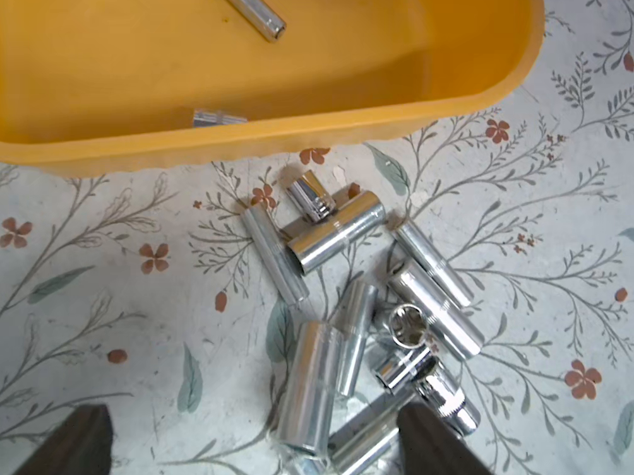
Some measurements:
left/right + up/down from the gripper's centerline to the shallow yellow plastic storage box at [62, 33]
(A) 0.099 meters to the right, 0.056 meters up
(B) 0.099 meters to the right, 0.056 meters down
(C) 0.099 meters to the left, 0.056 meters up
(D) 0.099 meters to the left, 0.056 meters down
(C) 0.099 meters to the left, 0.056 meters up
left or right to line up w/ the metal socket at [327, 238]?
(A) right
(B) left
(A) right
How far must the end effector move forward until its tips are level with the metal socket at [327, 238]?
(A) 0.101 meters
(B) 0.060 meters
(A) 0.101 meters
